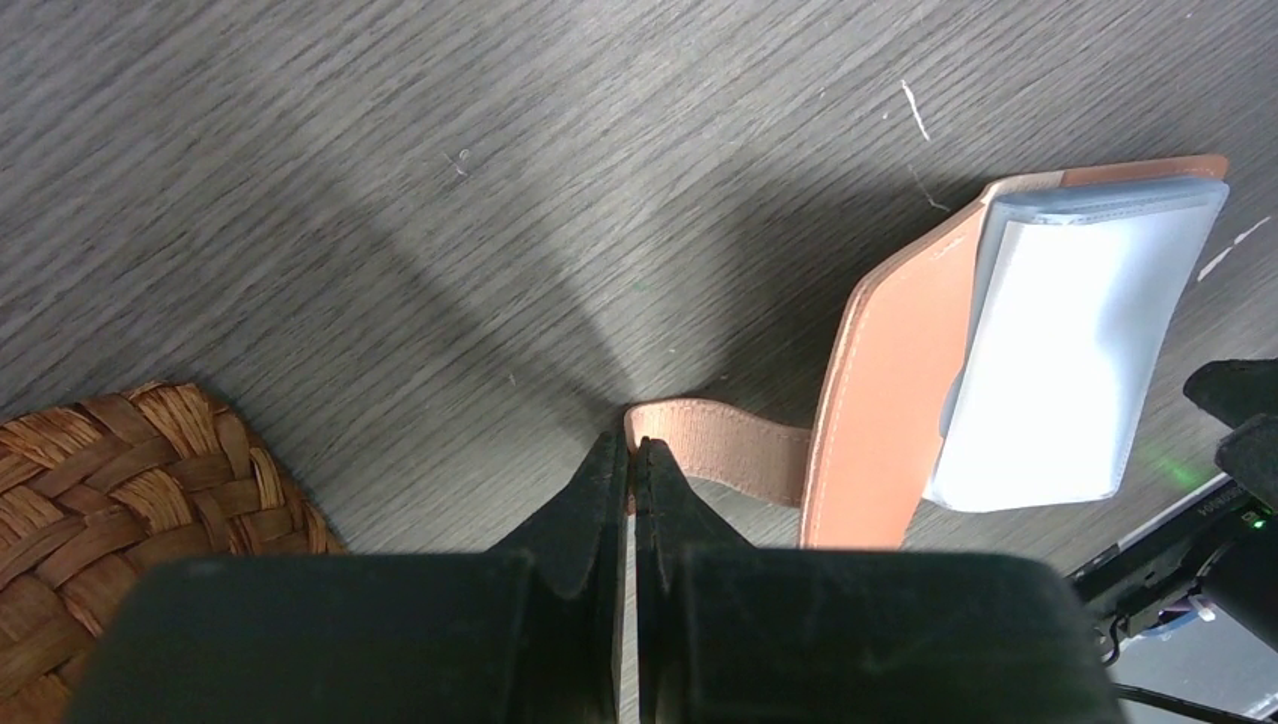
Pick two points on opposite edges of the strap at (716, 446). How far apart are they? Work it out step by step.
Actual size ≈ 2.1 cm
Edge pixels: (706, 480), (729, 405)
Size in the image = sqrt((729 - 706)^2 + (480 - 405)^2) = 78 px
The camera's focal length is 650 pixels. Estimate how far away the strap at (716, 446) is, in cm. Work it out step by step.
Distance from the camera = focal length * actual size / size in the image = 650 * 2.1 / 78 = 17.5 cm
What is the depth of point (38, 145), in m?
0.09
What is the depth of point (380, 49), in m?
0.10
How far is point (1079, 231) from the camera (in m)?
0.15
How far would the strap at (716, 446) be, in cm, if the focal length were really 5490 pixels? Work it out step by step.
Distance from the camera = focal length * actual size / size in the image = 5490 * 2.1 / 78 = 147.8 cm
